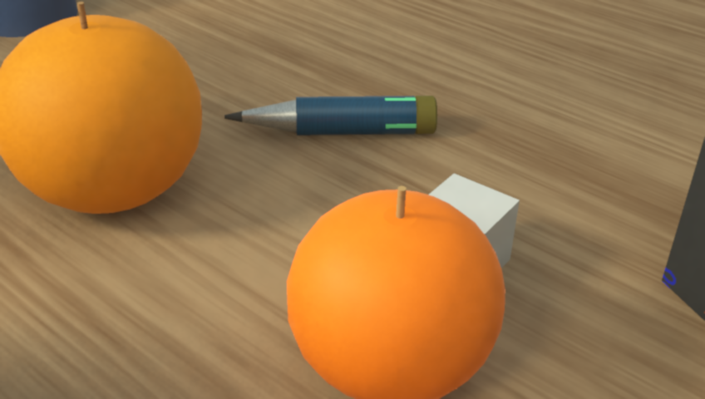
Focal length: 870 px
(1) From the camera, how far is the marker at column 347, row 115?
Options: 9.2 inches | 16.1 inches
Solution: 16.1 inches
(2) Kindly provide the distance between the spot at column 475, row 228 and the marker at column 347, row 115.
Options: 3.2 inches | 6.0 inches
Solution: 6.0 inches
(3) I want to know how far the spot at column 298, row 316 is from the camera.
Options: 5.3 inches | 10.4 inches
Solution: 10.4 inches
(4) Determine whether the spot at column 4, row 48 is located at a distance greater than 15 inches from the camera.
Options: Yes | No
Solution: Yes
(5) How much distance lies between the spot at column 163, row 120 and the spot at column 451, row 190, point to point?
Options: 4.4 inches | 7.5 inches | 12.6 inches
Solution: 4.4 inches
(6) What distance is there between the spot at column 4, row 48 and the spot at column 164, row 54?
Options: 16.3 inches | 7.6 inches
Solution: 7.6 inches
